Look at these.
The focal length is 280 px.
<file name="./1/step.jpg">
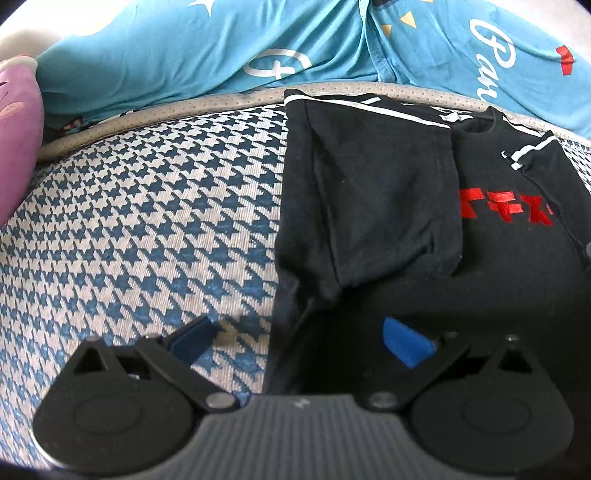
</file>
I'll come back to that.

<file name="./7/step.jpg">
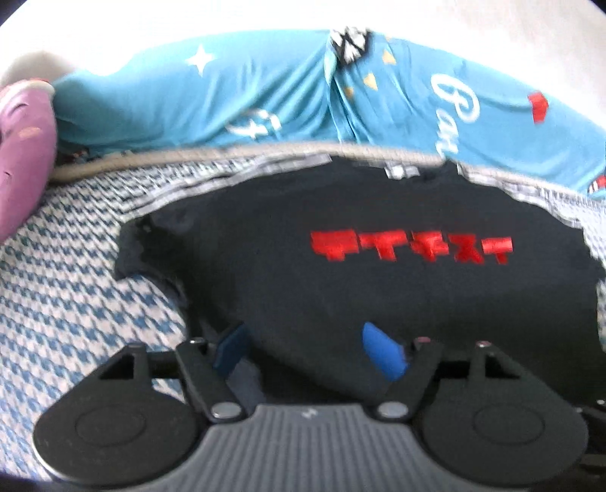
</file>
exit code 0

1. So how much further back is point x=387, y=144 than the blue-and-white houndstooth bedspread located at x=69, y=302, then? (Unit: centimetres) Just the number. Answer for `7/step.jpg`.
15.6
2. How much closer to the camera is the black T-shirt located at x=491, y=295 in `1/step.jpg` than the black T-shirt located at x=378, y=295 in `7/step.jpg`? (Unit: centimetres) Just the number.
7.3
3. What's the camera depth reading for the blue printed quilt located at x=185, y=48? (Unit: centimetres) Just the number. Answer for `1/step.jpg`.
23.9
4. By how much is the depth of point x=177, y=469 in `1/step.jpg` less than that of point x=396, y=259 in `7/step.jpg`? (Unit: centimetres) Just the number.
20.4
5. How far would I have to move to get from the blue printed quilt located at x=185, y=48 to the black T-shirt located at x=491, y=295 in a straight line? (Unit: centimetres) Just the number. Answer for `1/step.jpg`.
39.1
